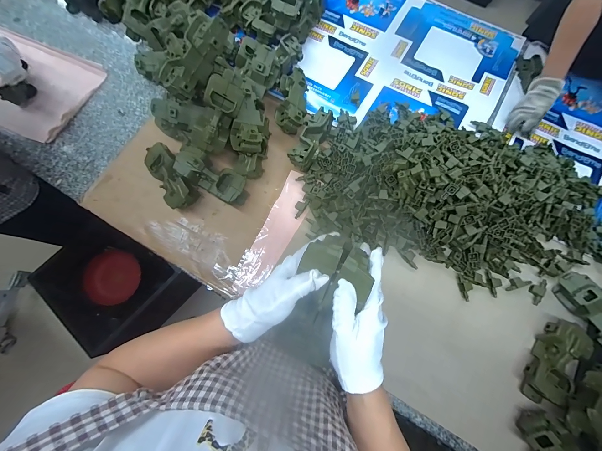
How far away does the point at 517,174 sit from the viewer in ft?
1.980

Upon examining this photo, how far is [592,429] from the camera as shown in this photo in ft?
1.550

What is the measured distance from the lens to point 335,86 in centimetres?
79.2

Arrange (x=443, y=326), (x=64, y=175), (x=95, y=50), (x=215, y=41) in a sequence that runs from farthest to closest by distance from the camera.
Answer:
(x=95, y=50) → (x=64, y=175) → (x=443, y=326) → (x=215, y=41)

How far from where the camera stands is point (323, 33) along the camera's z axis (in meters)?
0.837

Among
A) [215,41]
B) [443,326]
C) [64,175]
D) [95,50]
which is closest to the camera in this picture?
[215,41]

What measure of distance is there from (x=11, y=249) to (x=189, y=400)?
1.461 meters

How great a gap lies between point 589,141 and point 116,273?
5.939 feet

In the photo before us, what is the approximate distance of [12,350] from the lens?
1.166 m

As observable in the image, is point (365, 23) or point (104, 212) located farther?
point (365, 23)

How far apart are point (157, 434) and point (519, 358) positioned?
28.29 inches

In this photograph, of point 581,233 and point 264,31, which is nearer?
point 581,233

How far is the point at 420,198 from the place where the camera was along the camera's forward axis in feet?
1.975

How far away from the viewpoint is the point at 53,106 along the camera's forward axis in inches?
29.51

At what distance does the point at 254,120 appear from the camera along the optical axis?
25.11 inches

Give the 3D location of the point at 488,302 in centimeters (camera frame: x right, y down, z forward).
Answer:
(44.3, 18.3, 61.2)

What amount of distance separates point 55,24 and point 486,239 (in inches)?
57.22

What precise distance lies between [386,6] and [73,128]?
104.2 centimetres

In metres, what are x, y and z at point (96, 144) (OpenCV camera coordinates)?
(-0.583, -0.232, 0.737)

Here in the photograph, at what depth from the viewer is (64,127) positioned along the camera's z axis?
2.411ft

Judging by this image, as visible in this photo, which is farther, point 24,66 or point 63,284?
point 63,284

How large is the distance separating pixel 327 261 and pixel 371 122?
22.73 inches

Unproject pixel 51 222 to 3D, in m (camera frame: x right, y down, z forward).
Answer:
(-0.861, -0.012, 0.894)
